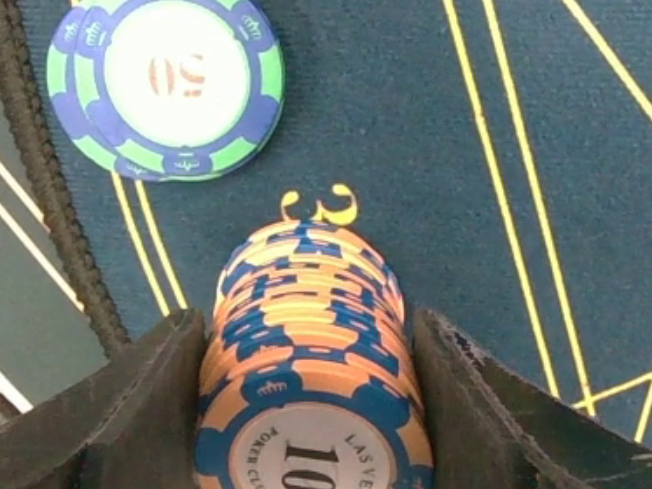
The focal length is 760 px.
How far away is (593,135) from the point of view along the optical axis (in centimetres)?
15.3

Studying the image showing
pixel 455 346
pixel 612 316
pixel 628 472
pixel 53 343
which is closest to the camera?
pixel 628 472

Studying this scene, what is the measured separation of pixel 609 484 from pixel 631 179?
102 mm

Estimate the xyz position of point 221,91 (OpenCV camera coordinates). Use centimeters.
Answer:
(-2.0, -2.9, 14.2)

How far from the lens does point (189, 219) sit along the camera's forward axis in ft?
0.56

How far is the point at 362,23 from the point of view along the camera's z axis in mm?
148

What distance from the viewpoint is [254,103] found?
143 mm

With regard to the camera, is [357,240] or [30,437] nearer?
[30,437]

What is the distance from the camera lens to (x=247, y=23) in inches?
5.40

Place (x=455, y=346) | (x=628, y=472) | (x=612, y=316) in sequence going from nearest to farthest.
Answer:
(x=628, y=472) → (x=455, y=346) → (x=612, y=316)

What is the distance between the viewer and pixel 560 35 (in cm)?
14.6

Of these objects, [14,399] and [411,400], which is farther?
[14,399]

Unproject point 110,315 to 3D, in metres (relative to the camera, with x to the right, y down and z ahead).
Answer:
(-0.052, 0.017, 0.182)

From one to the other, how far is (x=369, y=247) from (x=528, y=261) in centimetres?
3.5

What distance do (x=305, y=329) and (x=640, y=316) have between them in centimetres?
8.5

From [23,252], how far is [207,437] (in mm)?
83

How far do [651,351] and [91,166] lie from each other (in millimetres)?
132

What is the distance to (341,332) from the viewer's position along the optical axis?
128 mm

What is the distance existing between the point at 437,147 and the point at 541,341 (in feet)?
0.17

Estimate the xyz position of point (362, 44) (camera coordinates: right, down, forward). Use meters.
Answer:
(0.007, -0.040, 0.150)

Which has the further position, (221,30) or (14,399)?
(14,399)

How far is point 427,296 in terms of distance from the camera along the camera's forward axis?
0.564 ft

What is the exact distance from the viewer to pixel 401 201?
6.43 inches
